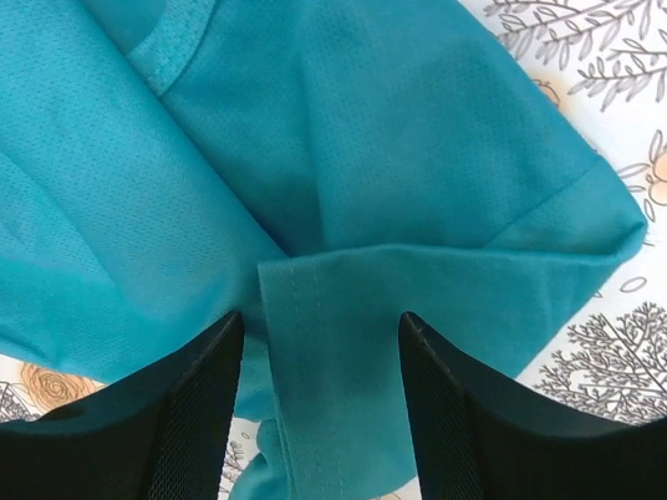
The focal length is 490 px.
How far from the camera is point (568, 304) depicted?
0.15 metres

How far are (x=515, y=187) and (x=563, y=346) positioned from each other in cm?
6.3

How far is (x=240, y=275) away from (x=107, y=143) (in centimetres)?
5.2

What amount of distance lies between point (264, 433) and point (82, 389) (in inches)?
3.95

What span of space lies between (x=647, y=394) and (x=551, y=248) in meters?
0.07

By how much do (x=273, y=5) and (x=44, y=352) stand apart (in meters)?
0.14

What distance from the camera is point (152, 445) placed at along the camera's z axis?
0.232 feet

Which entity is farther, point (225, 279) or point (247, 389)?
point (247, 389)

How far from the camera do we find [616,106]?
135 mm

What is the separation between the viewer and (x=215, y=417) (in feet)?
0.36

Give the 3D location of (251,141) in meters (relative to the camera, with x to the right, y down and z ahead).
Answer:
(-0.024, -0.032, 0.146)

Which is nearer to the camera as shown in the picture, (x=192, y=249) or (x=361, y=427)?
(x=192, y=249)

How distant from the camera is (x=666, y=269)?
5.85 inches

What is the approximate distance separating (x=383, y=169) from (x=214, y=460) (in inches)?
3.42

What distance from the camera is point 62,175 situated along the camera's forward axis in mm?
132

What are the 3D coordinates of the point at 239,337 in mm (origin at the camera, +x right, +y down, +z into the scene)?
(-27, 25, 137)

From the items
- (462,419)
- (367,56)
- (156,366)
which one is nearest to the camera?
(462,419)

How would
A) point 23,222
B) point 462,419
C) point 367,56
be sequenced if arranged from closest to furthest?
point 462,419
point 367,56
point 23,222

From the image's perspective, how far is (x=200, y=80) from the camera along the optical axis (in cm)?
13.9

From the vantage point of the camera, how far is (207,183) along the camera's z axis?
0.460ft

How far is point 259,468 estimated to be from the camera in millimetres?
180

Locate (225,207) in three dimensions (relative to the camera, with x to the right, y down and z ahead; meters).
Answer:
(-0.032, -0.013, 0.143)

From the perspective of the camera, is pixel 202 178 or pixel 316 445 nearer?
pixel 202 178
